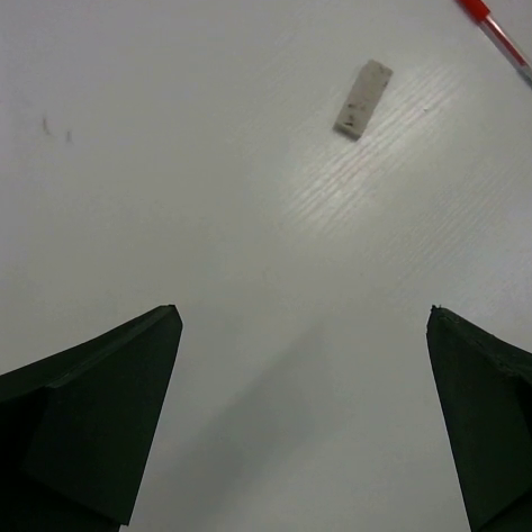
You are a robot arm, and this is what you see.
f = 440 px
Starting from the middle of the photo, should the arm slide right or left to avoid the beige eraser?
left

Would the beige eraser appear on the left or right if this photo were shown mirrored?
left

